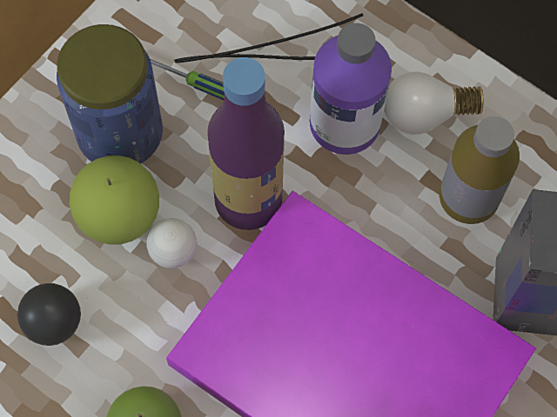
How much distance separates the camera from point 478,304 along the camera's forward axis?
1.04m

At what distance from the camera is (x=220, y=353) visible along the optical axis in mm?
999

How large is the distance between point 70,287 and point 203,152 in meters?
0.17

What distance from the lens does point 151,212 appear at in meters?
1.02

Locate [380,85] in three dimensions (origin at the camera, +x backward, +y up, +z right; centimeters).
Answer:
(-99.7, 10.1, 8.4)

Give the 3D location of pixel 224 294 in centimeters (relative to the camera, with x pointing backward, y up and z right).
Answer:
(-101.7, -7.2, -4.5)

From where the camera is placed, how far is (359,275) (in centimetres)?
102.4

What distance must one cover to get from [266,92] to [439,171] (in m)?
0.17

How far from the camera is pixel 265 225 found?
1.07 metres

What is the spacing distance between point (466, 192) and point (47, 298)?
13.96 inches

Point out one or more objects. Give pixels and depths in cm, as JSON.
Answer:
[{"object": "box", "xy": [343, 332], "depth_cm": 100.6}, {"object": "bottle", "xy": [479, 171], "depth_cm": 97.9}]

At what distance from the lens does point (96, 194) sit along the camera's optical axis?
100.3 cm

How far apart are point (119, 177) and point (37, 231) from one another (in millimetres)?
107

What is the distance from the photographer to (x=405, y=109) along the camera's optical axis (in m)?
1.06

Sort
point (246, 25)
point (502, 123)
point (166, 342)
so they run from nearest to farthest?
point (502, 123) < point (166, 342) < point (246, 25)

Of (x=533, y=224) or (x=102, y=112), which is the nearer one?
(x=533, y=224)

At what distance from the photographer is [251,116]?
89.1 centimetres

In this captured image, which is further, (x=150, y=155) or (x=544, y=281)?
(x=150, y=155)
